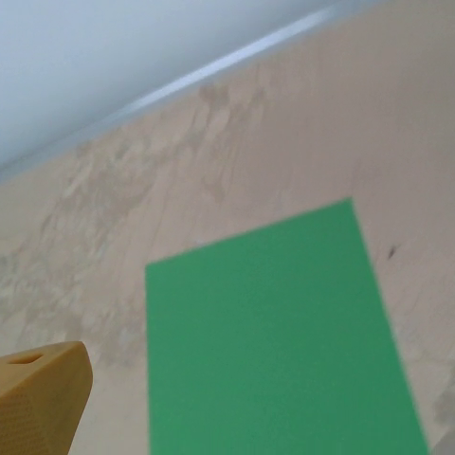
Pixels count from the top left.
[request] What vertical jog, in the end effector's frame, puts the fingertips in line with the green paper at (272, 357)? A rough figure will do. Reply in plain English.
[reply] The up/down move of the end effector in its own frame that lines it up with the green paper at (272, 357) is 14 cm down.
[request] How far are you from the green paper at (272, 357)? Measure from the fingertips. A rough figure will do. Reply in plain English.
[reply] The gap from the gripper tips to the green paper at (272, 357) is around 19 cm.
